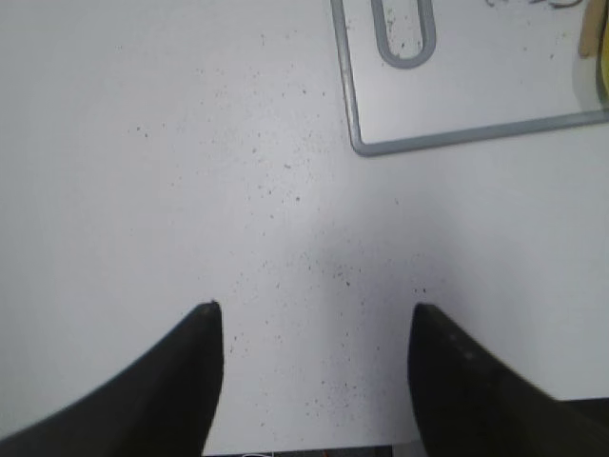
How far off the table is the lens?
It's 34.3 cm up.
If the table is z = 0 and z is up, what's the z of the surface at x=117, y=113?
Its height is 0.0 cm.
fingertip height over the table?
I'd estimate 22.4 cm.
